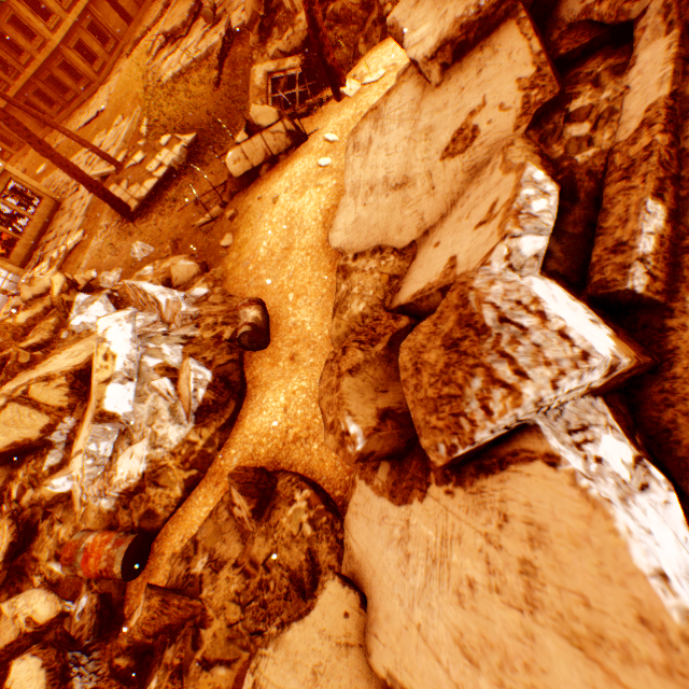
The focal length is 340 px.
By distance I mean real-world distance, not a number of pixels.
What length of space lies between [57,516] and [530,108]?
8.88 metres

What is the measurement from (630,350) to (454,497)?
1.67 m

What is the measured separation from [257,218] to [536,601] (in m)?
7.69

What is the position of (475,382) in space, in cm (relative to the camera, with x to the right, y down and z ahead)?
(89, 26, 234)

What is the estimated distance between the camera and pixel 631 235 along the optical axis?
272 cm

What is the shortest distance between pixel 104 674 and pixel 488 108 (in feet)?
25.4

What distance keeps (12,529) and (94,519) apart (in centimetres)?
165

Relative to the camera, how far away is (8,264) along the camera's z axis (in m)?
18.0

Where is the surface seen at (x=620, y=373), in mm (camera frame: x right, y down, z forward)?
(1940, 200, 2420)

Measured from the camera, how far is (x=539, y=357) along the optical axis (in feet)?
7.09

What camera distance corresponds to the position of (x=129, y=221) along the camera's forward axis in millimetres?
12844

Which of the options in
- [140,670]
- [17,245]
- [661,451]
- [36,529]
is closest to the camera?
[661,451]

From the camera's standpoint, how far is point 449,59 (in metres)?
4.33

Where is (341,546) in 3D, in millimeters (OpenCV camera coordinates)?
(-29, 2173, 3709)

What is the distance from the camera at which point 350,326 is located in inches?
173

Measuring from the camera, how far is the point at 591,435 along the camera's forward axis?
7.54 ft

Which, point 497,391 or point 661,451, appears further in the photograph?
point 661,451

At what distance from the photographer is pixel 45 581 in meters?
5.34

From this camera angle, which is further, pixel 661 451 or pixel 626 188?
pixel 626 188

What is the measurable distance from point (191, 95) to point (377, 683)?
697 inches

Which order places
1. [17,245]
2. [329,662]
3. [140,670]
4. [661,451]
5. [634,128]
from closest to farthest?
[661,451], [329,662], [634,128], [140,670], [17,245]

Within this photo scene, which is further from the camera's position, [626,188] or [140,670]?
[140,670]

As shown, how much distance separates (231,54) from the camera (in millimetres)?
13008
